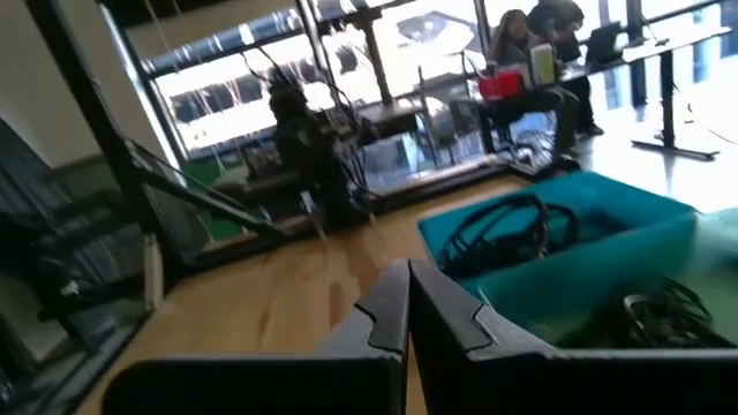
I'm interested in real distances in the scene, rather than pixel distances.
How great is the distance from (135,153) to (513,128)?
3.008 meters

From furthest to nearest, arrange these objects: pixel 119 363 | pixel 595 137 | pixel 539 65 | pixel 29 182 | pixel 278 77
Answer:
pixel 595 137 → pixel 29 182 → pixel 539 65 → pixel 278 77 → pixel 119 363

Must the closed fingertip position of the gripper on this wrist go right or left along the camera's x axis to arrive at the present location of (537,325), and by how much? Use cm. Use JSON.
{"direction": "right", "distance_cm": 14.5}

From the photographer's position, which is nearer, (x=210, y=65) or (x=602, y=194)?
(x=602, y=194)

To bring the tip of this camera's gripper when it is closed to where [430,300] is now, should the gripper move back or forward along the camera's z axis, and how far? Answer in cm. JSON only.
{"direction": "back", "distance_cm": 3.1}

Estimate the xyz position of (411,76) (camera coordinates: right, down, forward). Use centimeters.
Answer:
(33.5, -128.1, 362.9)

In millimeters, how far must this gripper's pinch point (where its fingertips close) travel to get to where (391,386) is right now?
73

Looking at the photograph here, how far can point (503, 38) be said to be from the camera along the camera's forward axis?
2.481 metres

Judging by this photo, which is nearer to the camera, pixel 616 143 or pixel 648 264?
pixel 648 264

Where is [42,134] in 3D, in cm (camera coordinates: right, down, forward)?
(-264.0, -58.3, 291.2)

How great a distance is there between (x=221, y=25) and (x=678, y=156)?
3874mm

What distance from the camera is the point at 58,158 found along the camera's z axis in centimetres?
297.2

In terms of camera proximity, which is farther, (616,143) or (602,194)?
(616,143)

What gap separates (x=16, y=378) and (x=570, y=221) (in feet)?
10.757

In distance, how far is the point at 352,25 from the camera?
53.66 inches

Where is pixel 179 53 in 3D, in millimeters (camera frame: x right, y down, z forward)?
(-1788, -1401, 3352)

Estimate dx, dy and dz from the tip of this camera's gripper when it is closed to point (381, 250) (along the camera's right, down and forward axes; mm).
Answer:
(-3, 53, 525)

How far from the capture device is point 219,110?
351.1 centimetres

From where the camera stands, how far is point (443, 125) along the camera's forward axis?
11.074 ft

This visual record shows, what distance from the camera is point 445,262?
0.489 metres

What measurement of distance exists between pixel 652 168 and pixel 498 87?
130.9 centimetres

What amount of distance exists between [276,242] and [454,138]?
9.436 ft

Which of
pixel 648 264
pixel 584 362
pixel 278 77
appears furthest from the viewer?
pixel 278 77

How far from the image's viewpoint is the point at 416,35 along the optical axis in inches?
140.57

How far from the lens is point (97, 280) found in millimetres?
821

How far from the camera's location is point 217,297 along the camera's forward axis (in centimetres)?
63.9

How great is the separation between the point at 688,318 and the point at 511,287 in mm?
144
